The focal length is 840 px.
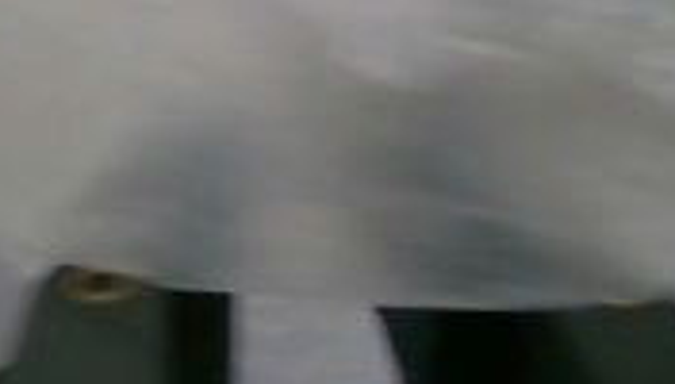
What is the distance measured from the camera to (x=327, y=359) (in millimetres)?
126

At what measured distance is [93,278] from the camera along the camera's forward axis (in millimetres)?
78

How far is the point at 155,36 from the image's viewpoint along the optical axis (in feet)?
0.219

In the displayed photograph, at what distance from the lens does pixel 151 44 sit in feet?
0.220

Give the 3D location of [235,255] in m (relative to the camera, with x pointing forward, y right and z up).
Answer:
(0.077, -0.010, -0.006)

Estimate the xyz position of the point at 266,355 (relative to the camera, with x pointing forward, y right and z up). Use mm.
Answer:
(128, -11, -25)

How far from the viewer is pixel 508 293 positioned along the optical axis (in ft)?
0.258

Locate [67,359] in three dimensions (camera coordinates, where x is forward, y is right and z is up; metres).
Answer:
(0.066, -0.022, -0.014)

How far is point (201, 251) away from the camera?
0.077m

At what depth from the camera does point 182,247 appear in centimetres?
7.6

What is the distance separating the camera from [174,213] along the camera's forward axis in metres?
0.074

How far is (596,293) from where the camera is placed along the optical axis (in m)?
0.079
